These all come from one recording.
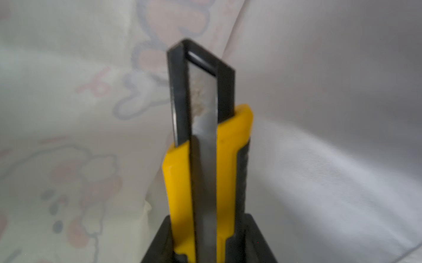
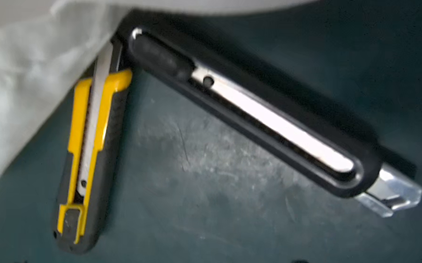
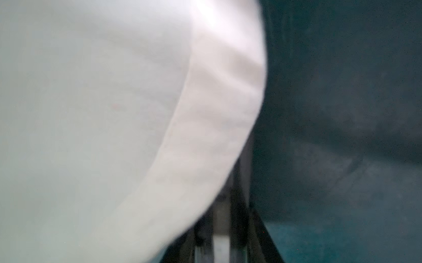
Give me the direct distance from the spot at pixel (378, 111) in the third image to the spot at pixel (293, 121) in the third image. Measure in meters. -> 0.034
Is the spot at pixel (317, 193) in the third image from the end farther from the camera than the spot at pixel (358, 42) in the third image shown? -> Yes
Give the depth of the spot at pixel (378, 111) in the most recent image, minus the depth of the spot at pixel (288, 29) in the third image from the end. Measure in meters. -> -0.062
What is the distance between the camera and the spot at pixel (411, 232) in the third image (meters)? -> 0.093
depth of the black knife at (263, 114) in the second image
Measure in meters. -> 0.158
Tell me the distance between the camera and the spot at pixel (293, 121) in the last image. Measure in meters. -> 0.072
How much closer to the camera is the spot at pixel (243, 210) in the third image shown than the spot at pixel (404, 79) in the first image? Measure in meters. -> 0.023
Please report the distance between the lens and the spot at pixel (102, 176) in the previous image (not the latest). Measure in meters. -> 0.184
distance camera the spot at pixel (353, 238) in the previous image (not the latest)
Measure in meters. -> 0.176
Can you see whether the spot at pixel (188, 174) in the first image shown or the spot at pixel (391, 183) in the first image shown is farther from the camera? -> spot at pixel (391, 183) in the first image shown
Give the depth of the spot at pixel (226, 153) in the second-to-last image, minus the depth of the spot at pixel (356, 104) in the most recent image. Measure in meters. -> 0.109
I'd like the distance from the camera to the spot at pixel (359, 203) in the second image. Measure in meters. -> 0.170
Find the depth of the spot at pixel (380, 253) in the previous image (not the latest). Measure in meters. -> 0.175
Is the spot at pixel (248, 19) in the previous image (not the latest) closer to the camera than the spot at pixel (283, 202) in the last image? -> No
